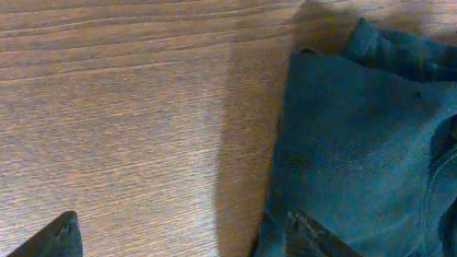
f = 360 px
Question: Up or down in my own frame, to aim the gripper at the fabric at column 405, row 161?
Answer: down

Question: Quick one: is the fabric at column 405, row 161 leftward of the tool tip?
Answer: no

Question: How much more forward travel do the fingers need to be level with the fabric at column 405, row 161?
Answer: 7.7 centimeters

